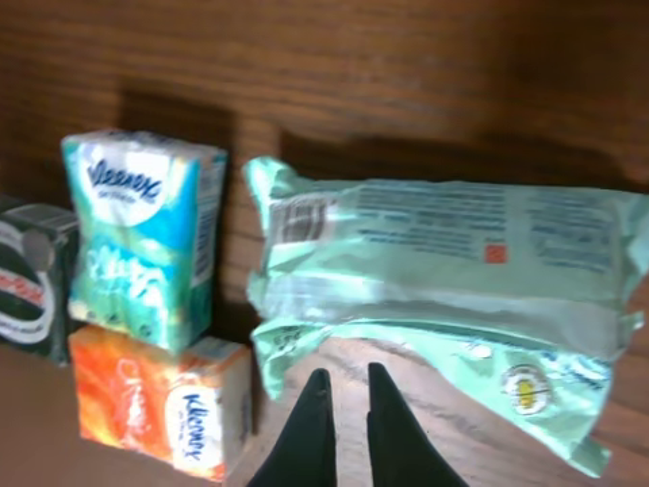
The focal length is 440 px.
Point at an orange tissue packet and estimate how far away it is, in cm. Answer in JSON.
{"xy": [165, 405], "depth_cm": 16.7}
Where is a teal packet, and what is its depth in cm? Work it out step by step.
Location: (477, 272)
Edge pixels: (251, 300), (631, 334)
Apparent span = √((631 - 251)² + (334 - 300)²) = 382 px
Real span ≈ 10.0 cm
Distance = focal length × real span / apparent span = 440 × 10.0 / 382 = 11.5 cm
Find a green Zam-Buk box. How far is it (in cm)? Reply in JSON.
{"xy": [14, 237], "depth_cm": 17.8}
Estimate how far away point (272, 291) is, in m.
0.127
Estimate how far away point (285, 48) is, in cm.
14.9
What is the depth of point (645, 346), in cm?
14.0
